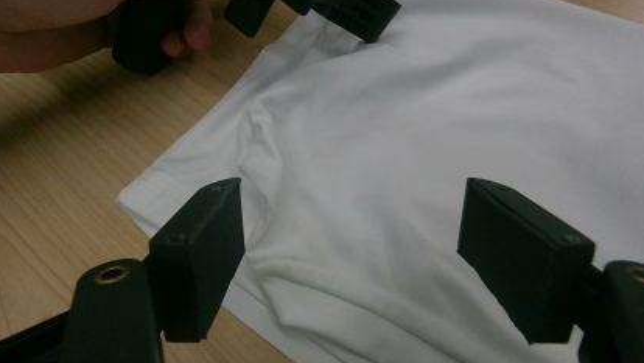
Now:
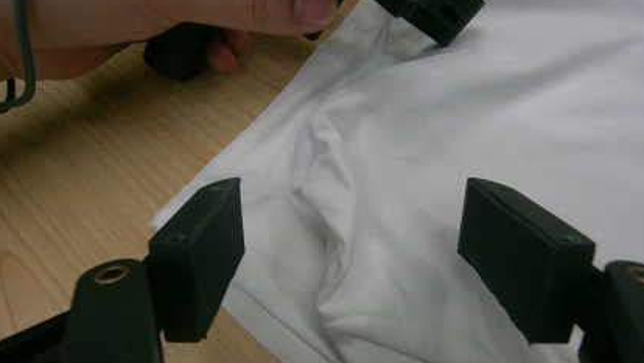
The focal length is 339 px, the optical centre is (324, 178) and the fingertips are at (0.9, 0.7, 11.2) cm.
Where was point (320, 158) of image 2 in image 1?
[256, 139]
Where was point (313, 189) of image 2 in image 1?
[251, 165]
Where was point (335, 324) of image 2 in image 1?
[259, 266]
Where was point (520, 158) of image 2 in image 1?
[434, 137]
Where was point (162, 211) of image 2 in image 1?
[126, 189]
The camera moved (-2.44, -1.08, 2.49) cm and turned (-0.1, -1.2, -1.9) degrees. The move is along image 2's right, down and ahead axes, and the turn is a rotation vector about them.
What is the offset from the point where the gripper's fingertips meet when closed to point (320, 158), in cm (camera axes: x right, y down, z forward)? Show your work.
Same point in image 1: (256, 139)
Lens distortion: small
With the camera's turn undone = (256, 139) rotated by (0.1, 1.2, 1.9) degrees = (265, 136)
Shift in x = 265 − 320 = -55 px
Pixels from centre = 265 − 324 = -59 px
Depth = (focal length × move right − pixels from centre × move ahead) ÷ shift = (339 × (-2.44) − (-59) × 2.49) ÷ (-55) = (-827.16 − (-146.91)) ÷ (-55) = -680.25 ÷ (-55) = 12.4 cm
Right of the camera = (x − centre x) × depth ÷ focal length = (320 − 324) × 12.4 ÷ 339 = -0.1 cm
Down from the camera = (y − centre y) × depth ÷ focal length = (158 − 178) × 12.4 ÷ 339 = -0.7 cm
Offset = (right, down, depth) − fingertips = (-0.1, -0.7, 12.4) − (0.9, 0.7, 11.2) = (-1.0, -1.4, 1.2) cm
Between the fingers? no
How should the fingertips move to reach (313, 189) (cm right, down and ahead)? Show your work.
Same point in image 1: (251, 165)
Lens distortion: small
With the camera's turn undone = (251, 165) rotated by (0.1, 1.2, 1.9) degrees = (259, 162)
Shift in x = 259 − 313 = -54 px
Pixels from centre = 259 − 324 = -65 px
Depth = (focal length × move right − pixels from centre × move ahead) ÷ shift = (339 × (-2.44) − (-65) × 2.49) ÷ (-54) = (-827.16 − (-161.85)) ÷ (-54) = -665.31 ÷ (-54) = 12.3 cm
Right of the camera = (x − centre x) × depth ÷ focal length = (313 − 324) × 12.3 ÷ 339 = -0.4 cm
Down from the camera = (y − centre y) × depth ÷ focal length = (189 − 178) × 12.3 ÷ 339 = 0.4 cm
Offset = (right, down, depth) − fingertips = (-0.4, 0.4, 12.3) − (0.9, 0.7, 11.2) = (-1.3, -0.3, 1.1) cm
Between the fingers? maybe
